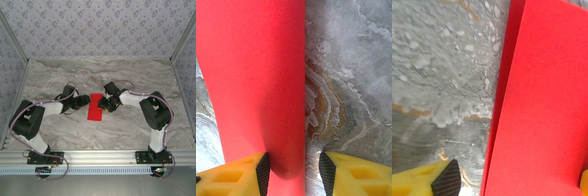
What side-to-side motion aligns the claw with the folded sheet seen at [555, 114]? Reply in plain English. Close to 1.8 centimetres to the right.
